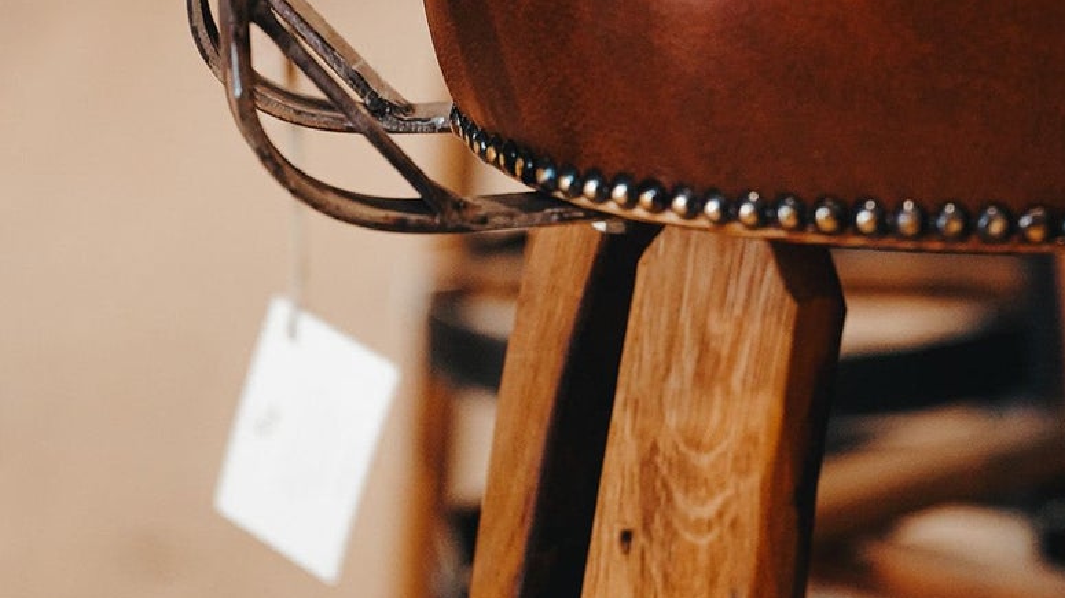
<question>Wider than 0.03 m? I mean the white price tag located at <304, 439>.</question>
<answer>Yes</answer>
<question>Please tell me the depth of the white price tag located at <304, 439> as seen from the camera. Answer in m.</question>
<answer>1.641</answer>
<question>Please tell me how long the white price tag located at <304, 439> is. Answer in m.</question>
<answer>0.091</answer>
